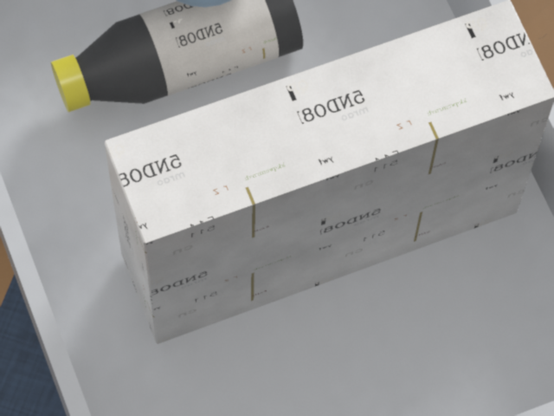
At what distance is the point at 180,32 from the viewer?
1153 millimetres

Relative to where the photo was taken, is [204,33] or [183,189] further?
[204,33]

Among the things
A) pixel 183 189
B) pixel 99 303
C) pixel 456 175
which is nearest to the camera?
pixel 183 189

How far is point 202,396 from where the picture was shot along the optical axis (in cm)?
111.4

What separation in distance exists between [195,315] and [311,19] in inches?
8.16

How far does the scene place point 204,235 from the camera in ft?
3.294

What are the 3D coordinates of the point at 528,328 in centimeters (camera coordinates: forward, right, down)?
(112.9, 13.7, 6.5)

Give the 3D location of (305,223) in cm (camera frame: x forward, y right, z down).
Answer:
(104.3, 1.5, 0.8)

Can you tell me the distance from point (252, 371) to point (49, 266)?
128 millimetres

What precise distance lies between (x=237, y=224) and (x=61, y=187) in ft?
0.621

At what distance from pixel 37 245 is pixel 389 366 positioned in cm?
20.6

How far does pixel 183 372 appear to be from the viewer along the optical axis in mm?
1120

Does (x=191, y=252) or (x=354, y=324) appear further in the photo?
(x=354, y=324)

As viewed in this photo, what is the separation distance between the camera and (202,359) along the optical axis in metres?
1.123

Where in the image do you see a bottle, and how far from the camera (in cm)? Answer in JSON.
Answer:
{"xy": [177, 50], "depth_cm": 115.2}

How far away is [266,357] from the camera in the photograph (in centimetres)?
112.3

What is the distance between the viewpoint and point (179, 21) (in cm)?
115.6

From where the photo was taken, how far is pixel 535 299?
1.136m
